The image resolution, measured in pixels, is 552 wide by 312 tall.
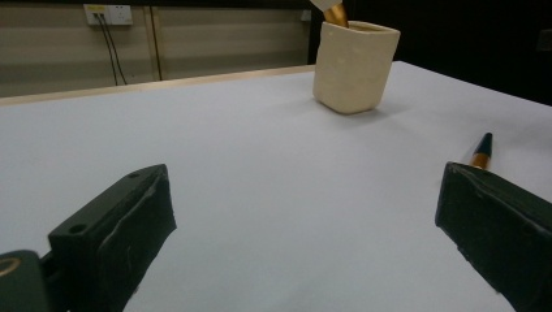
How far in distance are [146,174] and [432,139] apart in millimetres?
358

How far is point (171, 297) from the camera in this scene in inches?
6.30

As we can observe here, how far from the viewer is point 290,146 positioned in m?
0.310

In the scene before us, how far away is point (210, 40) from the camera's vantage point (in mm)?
1500

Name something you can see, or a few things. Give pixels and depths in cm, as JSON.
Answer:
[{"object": "cup", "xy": [354, 65], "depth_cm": 34.9}]

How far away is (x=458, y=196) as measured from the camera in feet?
0.276

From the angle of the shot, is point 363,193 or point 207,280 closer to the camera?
point 207,280

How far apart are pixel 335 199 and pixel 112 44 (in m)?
1.399

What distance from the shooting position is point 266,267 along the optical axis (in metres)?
0.181

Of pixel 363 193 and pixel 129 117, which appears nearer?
pixel 363 193

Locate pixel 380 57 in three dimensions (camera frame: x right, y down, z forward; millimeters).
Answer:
(131, -125, 355)

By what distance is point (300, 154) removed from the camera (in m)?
0.298

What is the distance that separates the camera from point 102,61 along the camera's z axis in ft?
4.162

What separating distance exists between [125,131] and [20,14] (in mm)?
1195

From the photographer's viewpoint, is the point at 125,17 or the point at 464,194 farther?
the point at 125,17

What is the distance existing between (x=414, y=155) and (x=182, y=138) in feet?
0.842

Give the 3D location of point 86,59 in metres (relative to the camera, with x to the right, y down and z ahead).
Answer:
(-0.833, -0.428, 1.229)

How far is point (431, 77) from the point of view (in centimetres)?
58.8
